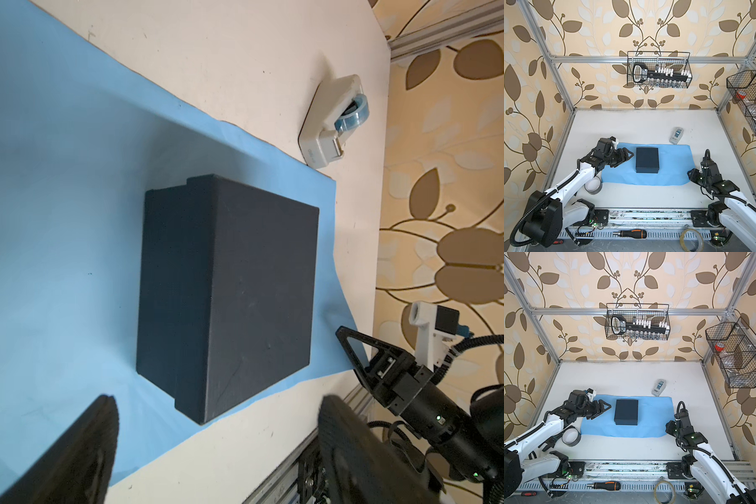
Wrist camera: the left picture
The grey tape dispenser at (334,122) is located 369 mm from the end effector's fingertips.
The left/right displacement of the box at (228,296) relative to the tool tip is 6 mm right.
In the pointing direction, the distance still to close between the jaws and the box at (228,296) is 75 mm.
